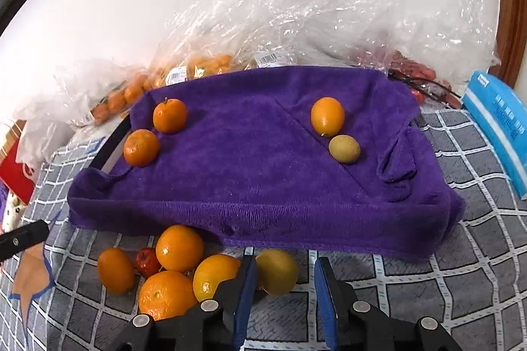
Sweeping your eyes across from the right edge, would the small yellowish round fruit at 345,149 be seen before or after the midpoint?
before
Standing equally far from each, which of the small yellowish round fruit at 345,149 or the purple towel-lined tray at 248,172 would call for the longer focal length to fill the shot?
the small yellowish round fruit
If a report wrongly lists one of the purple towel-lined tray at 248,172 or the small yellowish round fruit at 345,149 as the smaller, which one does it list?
the purple towel-lined tray
